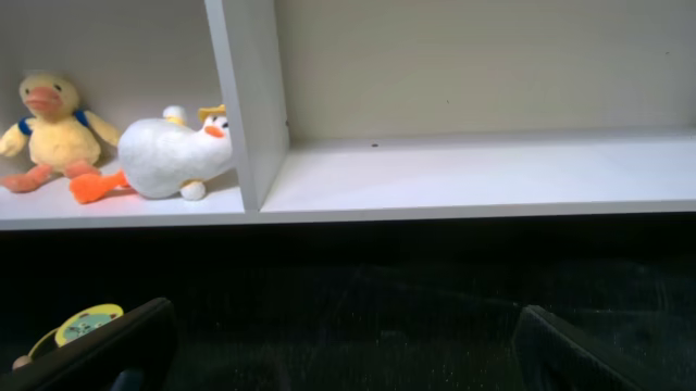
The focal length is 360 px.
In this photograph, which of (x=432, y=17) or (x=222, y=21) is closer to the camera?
(x=222, y=21)

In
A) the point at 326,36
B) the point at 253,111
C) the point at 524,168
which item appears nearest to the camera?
the point at 253,111

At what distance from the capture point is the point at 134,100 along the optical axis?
418 millimetres

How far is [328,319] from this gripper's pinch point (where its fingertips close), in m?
0.243

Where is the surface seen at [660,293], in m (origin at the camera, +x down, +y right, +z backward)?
(0.088, 0.292, -0.329)

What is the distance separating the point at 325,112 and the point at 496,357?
0.320 metres

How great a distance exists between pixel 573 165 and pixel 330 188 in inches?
9.90

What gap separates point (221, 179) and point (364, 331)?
8.21 inches

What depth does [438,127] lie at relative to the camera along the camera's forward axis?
1.474 feet

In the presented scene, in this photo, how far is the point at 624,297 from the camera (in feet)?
1.080

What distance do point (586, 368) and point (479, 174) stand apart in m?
0.308

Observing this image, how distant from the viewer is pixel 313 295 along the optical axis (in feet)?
1.171

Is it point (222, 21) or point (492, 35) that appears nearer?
point (222, 21)

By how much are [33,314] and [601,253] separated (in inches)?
23.55

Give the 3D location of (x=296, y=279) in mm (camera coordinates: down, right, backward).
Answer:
(86, -53, -380)

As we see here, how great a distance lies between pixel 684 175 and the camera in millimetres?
336

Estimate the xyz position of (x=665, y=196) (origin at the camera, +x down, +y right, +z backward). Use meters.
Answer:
(-0.003, 0.277, -0.308)

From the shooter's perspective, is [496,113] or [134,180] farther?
[496,113]

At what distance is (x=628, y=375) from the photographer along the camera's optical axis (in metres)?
0.062

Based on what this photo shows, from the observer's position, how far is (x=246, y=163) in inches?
12.03

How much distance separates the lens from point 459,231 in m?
0.437

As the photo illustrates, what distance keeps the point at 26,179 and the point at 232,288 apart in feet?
0.804

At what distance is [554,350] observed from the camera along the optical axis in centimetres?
7.9

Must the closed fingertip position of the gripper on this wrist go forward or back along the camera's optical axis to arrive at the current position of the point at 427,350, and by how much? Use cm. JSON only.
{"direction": "forward", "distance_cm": 19.3}

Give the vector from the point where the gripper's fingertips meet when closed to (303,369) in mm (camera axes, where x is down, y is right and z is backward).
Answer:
(106, -34, -184)

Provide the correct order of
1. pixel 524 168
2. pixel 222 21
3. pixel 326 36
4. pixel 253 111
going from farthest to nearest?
pixel 326 36 → pixel 524 168 → pixel 253 111 → pixel 222 21

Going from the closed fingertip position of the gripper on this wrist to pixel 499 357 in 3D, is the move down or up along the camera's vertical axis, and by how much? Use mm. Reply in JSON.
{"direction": "down", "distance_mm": 96}
